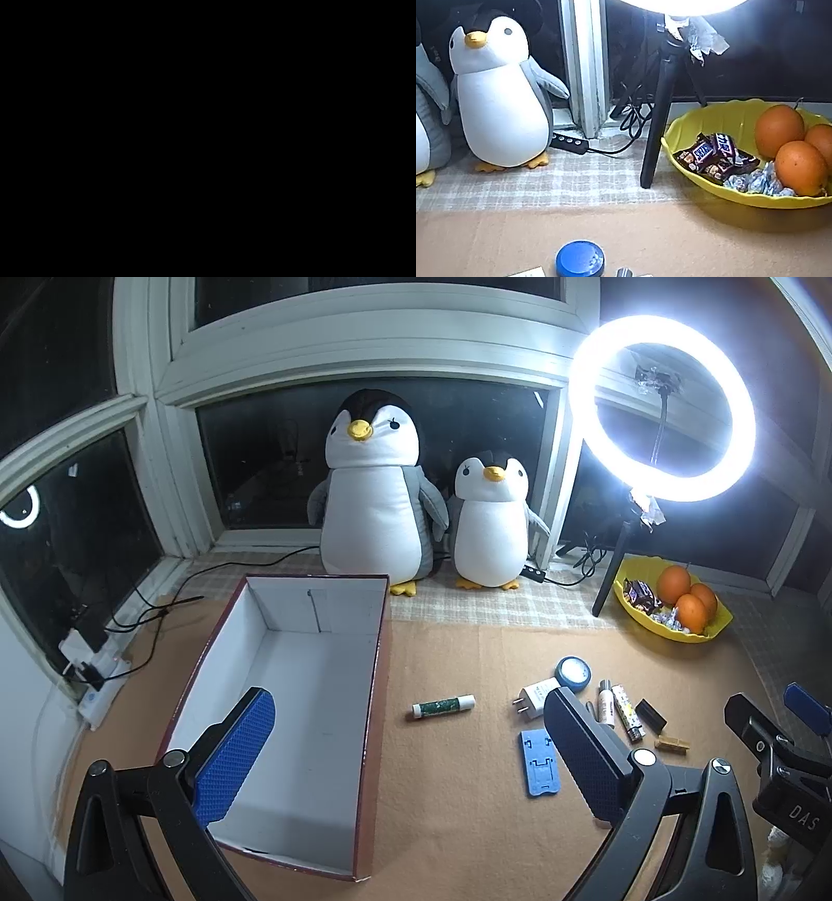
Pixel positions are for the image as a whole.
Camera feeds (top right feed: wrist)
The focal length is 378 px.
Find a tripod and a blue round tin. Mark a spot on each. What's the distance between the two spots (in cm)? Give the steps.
Tripod: at (662, 103), depth ≈ 45.3 cm
Blue round tin: at (579, 263), depth ≈ 38.2 cm
Gap in the image plane ≈ 20.5 cm
Depth gap = 45.3 − 38.2 = 7.1 cm
Distance = √(gap in the image plane² + depth gap²) = √(20.5² + 7.1²) = 21.7 cm
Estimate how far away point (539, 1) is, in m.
0.504
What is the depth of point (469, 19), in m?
0.440
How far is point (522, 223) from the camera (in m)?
0.451
